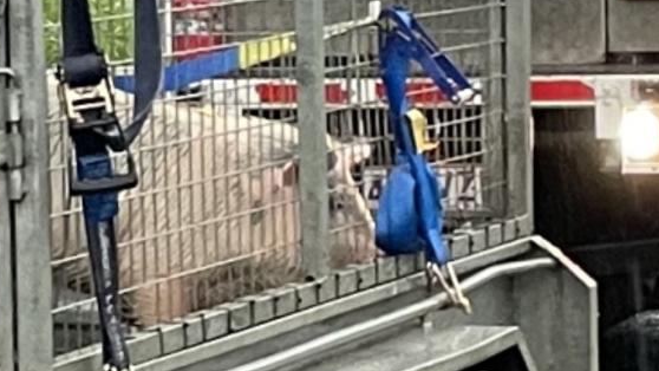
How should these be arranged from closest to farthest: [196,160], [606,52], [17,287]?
[17,287]
[196,160]
[606,52]

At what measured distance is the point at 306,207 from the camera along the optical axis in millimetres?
6594

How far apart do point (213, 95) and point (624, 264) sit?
4033 mm

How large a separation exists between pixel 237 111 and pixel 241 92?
52 mm

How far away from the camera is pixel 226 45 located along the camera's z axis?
650 centimetres

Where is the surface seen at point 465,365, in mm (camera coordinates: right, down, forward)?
(338, 446, 6900)

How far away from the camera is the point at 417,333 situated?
7134 mm

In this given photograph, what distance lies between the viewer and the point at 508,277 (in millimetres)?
7803

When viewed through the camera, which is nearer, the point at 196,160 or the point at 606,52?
the point at 196,160

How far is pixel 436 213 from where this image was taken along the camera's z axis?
700 cm

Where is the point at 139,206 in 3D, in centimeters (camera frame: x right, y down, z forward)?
(-42, 5, 614)

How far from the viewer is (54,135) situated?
5.73 metres

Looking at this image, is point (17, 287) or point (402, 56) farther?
point (402, 56)

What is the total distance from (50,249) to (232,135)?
1075mm

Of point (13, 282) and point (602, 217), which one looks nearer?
point (13, 282)

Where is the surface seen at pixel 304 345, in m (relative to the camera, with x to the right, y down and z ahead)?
(-0.06, 0.38, 6.51)

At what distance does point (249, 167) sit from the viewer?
6.48 meters

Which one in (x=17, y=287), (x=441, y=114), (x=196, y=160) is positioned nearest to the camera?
(x=17, y=287)

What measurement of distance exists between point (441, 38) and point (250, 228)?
130 centimetres

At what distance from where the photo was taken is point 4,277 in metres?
5.41

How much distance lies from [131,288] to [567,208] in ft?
14.2

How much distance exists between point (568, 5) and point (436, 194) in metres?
2.90

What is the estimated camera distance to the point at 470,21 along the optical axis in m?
7.70
